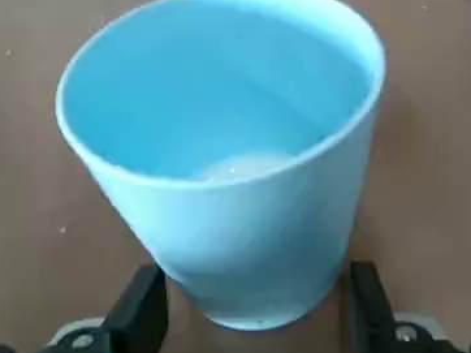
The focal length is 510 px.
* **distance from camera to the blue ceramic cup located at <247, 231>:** 10.2 cm
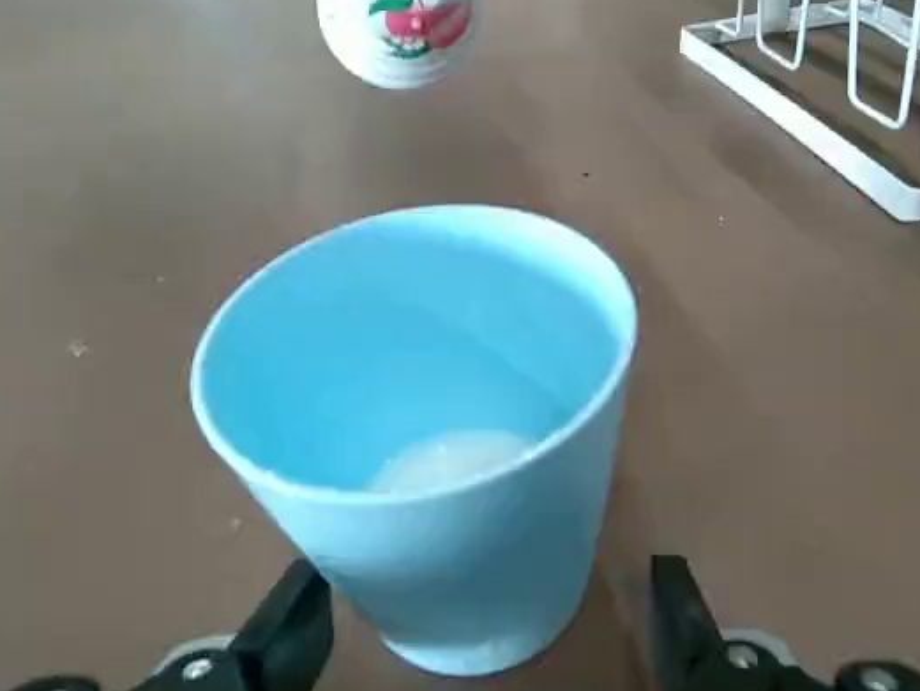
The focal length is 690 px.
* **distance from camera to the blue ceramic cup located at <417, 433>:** 17.1 cm
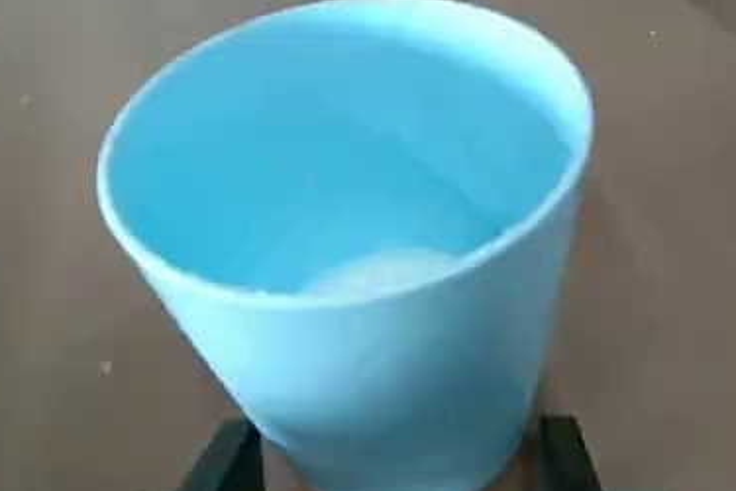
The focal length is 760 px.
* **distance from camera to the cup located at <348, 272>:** 17.7 cm
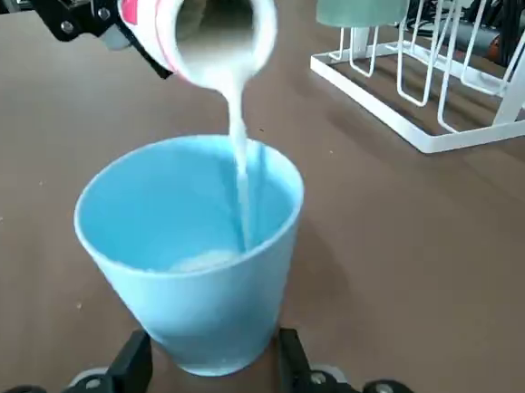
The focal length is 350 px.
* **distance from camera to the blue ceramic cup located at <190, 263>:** 17.5 cm
